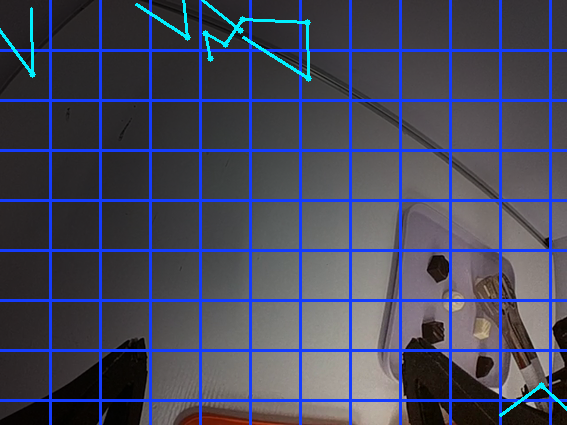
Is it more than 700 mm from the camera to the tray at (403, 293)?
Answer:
nope
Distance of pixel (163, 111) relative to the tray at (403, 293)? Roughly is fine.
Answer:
319 mm
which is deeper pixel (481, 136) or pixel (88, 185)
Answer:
pixel (481, 136)
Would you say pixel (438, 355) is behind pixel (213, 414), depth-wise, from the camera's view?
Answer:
nope
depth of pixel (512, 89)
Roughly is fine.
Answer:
317 mm
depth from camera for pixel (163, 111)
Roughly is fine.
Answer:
270 mm
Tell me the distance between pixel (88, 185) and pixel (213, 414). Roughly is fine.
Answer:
214 mm
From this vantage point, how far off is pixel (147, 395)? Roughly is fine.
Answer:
186 mm
